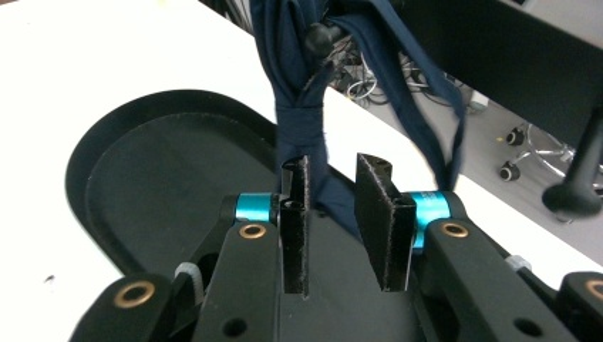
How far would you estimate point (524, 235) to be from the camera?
0.281m

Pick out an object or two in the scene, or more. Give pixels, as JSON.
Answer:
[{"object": "hanging cloth", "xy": [302, 107]}]

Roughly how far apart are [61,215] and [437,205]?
0.858 feet

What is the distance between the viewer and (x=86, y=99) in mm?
298

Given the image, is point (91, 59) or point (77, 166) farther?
point (91, 59)

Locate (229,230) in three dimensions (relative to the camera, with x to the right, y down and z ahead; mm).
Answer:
(-16, 13, 70)

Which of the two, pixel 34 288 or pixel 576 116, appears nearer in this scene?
pixel 576 116

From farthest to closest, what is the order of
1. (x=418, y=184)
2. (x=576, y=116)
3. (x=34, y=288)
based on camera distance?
(x=418, y=184) > (x=34, y=288) > (x=576, y=116)

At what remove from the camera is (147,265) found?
21.5 centimetres

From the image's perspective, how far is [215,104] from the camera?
0.291 metres

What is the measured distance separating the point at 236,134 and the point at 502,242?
0.848 feet

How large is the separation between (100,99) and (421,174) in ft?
1.056

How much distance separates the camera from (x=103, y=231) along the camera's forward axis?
22.5 cm

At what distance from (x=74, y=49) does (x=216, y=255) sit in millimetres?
383

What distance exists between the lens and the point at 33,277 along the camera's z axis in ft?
0.665

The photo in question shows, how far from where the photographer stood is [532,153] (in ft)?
3.906

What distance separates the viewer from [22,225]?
221 mm

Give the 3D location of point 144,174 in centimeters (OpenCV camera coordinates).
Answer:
(-13.0, 0.3, 25.6)
